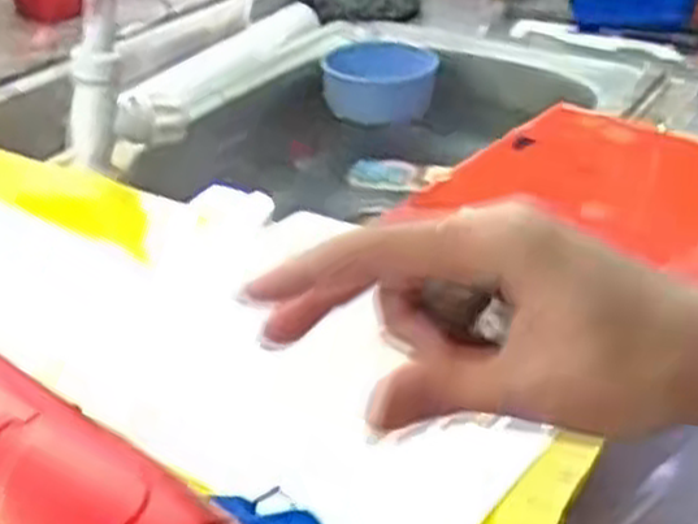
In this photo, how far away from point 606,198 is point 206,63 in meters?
0.576

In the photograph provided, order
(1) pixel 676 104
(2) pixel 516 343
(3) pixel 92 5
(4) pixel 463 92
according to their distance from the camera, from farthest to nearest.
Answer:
(4) pixel 463 92 → (1) pixel 676 104 → (3) pixel 92 5 → (2) pixel 516 343

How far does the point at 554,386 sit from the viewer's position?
0.984 feet

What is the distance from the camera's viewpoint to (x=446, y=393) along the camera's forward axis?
29.8cm

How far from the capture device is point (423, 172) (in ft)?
2.808

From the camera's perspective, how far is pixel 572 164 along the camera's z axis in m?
0.747

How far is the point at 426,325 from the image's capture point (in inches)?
13.77

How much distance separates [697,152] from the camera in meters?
0.773

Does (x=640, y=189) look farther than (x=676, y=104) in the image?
No

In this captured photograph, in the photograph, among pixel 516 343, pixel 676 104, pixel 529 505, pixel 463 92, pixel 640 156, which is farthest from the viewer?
pixel 463 92

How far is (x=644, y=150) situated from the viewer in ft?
2.531

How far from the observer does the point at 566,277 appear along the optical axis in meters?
0.309

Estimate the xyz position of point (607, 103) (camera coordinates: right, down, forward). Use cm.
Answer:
(23.5, -14.4, 91.0)

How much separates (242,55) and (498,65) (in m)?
0.305

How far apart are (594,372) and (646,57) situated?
0.806m

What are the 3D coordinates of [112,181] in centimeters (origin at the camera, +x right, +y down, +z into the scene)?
(-16.6, -5.7, 71.6)

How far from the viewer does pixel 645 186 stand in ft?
2.497

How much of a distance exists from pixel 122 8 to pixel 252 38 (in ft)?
0.499

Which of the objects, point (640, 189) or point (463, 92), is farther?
point (463, 92)

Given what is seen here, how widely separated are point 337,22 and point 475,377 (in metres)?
0.831

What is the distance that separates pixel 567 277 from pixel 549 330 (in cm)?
2.5

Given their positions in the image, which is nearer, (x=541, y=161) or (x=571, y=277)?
(x=571, y=277)

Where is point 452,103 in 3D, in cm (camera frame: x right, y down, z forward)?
(10.4, -15.9, 101.2)
